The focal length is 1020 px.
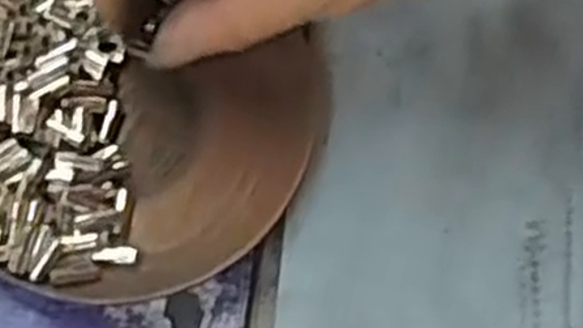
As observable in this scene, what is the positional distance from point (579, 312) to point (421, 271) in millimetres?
45

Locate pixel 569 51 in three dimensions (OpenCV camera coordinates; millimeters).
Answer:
(85, -34, 326)

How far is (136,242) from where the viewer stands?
29.2 centimetres

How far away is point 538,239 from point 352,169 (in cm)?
5.7

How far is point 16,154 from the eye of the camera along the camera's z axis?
286 millimetres

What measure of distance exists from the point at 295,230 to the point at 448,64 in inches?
2.82

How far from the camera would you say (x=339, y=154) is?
308 mm

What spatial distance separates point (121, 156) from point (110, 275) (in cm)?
3.9

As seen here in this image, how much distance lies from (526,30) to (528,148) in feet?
0.130

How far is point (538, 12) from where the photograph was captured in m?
0.331

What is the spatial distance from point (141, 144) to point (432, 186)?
3.46 inches

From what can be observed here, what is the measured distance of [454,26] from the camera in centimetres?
32.6

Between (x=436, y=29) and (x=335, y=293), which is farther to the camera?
(x=436, y=29)

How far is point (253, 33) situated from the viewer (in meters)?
0.283

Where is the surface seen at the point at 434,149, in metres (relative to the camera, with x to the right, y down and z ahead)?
(0.043, -0.004, 0.311)

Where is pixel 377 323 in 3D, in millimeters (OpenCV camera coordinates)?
(24, 45, 294)

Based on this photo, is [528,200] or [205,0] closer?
[205,0]

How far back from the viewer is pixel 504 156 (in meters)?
0.311

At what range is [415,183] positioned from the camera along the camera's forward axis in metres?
0.308

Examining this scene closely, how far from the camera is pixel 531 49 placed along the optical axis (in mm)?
325

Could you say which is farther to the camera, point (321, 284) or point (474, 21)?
point (474, 21)
